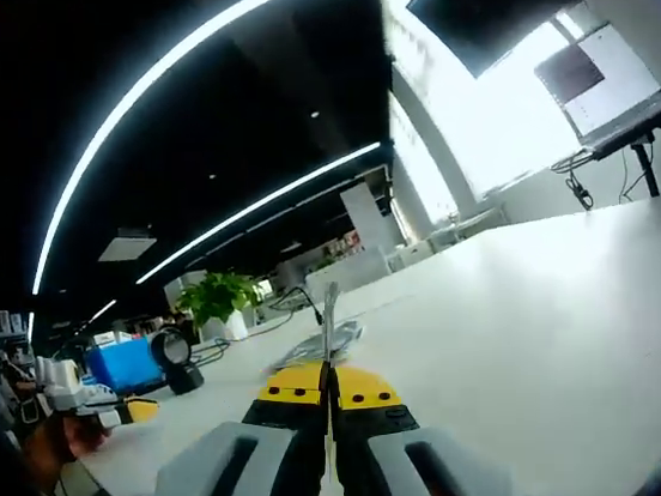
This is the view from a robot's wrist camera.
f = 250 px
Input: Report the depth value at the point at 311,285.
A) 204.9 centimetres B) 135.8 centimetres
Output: B)
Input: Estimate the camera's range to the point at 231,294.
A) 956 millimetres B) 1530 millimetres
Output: A)
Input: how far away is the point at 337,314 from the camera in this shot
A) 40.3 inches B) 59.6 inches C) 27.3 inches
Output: C)
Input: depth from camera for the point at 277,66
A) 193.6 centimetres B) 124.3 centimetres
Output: A)
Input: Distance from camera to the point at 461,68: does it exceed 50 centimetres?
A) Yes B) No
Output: A)
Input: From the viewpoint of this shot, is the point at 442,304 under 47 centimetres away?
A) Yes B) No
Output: A)
